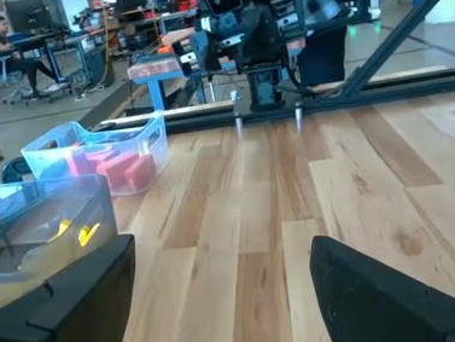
<question>How far must the arm move sideways so the gripper is aligned with the red block at (139, 173) (cm)? Answer in JSON. Use signs: + is right.</question>
<answer>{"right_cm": -8.9}</answer>
<question>What's the along-axis gap between the gripper tips and the red block at (139, 173) (cm)? Answer in JSON.</question>
<answer>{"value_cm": 42.4}</answer>
